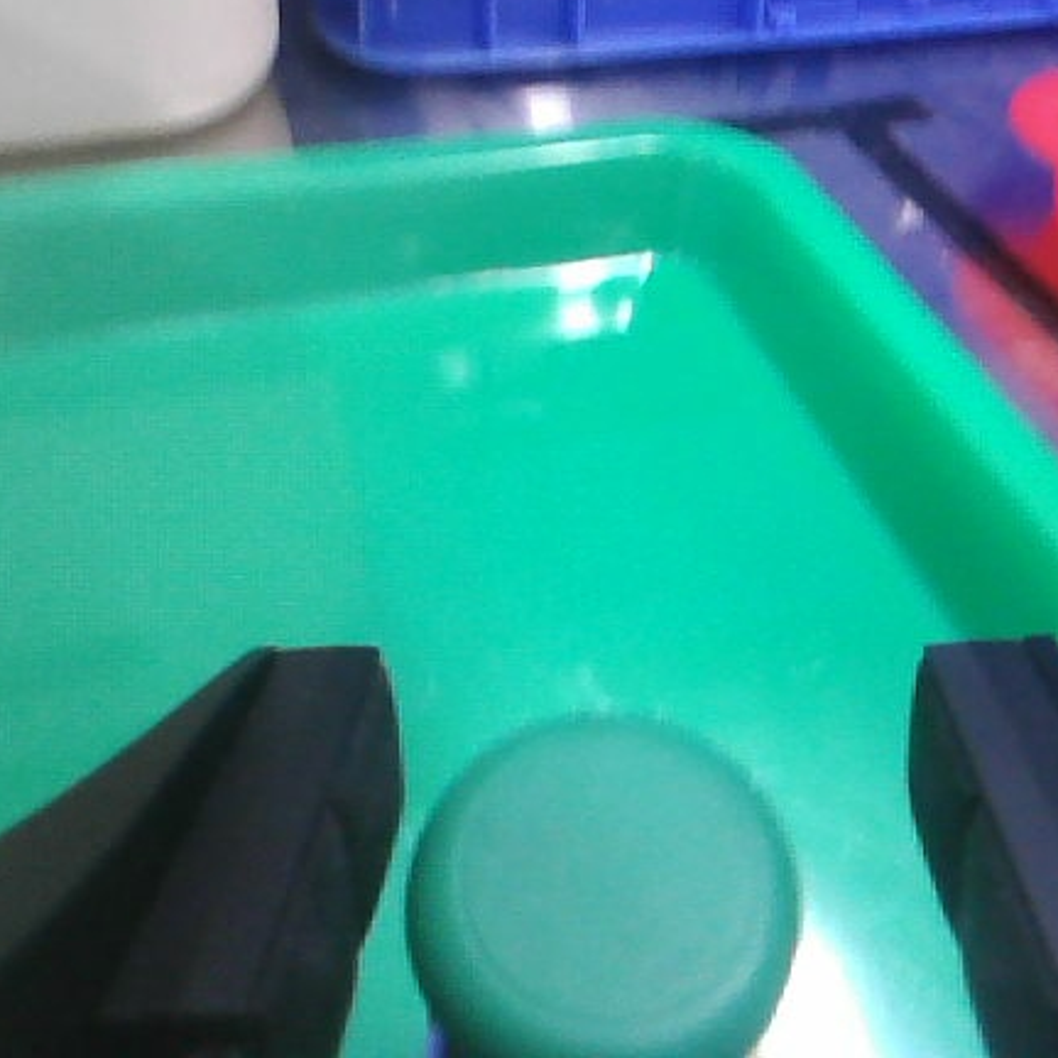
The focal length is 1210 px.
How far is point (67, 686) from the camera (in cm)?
21.1
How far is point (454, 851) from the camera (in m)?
0.116
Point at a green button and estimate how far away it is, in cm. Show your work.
Pixel: (606, 887)
Edges: (410, 887), (797, 887)
Size in the image = 797 - 410 = 387 px
Actual size ~ 3.7 cm
Depth = focal length * actual size / size in the image = 1210 * 3.7 / 387 = 11.6 cm
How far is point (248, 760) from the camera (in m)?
0.100
